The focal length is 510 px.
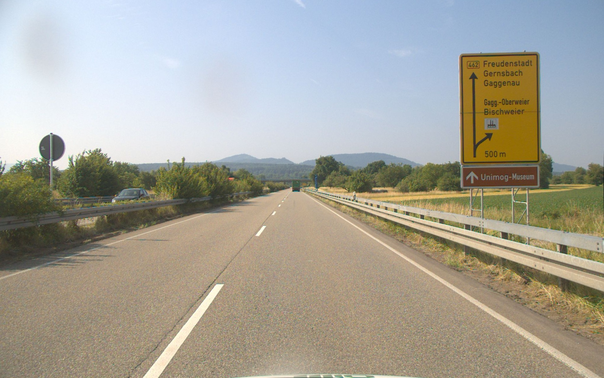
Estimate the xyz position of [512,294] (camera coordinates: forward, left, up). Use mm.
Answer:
(8060, -3270, -1638)

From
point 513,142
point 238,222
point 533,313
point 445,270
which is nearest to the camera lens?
point 533,313

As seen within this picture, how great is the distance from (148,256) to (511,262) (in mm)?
7403

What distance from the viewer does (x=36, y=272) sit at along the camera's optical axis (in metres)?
9.03

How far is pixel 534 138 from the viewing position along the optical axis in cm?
1532

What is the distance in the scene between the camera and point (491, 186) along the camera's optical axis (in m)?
15.4

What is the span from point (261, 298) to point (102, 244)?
7909 mm

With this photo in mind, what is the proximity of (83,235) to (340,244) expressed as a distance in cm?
825

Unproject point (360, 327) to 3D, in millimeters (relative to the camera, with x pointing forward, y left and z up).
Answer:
(5702, -602, -1508)

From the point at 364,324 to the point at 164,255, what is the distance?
6.63 metres

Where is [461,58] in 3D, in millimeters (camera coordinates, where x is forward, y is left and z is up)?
(15099, -4578, 3614)

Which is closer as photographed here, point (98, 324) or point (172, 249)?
point (98, 324)

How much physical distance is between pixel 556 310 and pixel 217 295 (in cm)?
473

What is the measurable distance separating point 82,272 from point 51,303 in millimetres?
2430

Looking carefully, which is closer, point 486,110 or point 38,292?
point 38,292

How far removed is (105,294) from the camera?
724 centimetres

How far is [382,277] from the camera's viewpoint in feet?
28.9

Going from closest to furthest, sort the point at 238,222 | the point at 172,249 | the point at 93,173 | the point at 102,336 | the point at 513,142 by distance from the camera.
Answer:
the point at 102,336, the point at 172,249, the point at 513,142, the point at 238,222, the point at 93,173

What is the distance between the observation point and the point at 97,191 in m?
49.6

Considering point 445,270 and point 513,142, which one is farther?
point 513,142

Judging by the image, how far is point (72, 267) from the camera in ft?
31.6

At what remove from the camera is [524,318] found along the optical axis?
6178mm

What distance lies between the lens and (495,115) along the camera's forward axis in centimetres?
1546
